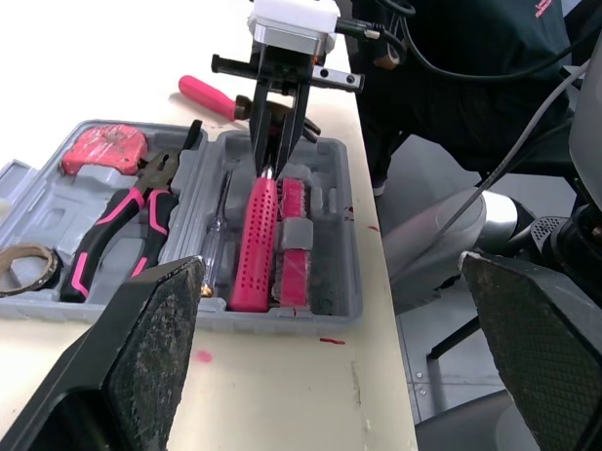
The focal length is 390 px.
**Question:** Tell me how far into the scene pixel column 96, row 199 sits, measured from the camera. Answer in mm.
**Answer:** It's 302 mm away.

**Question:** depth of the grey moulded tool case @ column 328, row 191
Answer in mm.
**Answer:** Roughly 320 mm.

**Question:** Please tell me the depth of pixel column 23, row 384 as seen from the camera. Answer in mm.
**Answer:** Close to 204 mm.

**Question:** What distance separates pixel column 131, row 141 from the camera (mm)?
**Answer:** 338 mm, roughly.

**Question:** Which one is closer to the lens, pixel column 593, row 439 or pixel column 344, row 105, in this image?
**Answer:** Pretty sure it's pixel column 593, row 439.

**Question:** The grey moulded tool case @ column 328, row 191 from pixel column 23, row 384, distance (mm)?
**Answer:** Around 238 mm, point to point.

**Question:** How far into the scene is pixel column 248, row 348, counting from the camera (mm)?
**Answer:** 233 mm from the camera.

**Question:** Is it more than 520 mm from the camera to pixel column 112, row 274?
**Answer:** No.

